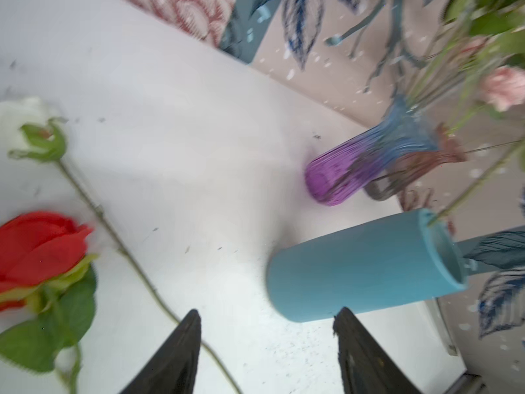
Input: How far is it from the fingertips to the red rose at pixel (14, 256) (metres)?
Output: Approximately 0.202 meters.
Input: Straight-line distance, gripper fingertips to the green stem at pixel (123, 249) (metres)?
Output: Approximately 0.217 meters.
Input: Determine whether the gripper is lined up with the vase at pixel (390, 261) to a tolerance of 0.05 meters. (yes/no)
Output: No.
Input: How far in front of the tool tip does the vase at pixel (390, 261) sit along the tool axis, ignoring sideways offset (metres)?
Output: Approximately 0.089 meters.
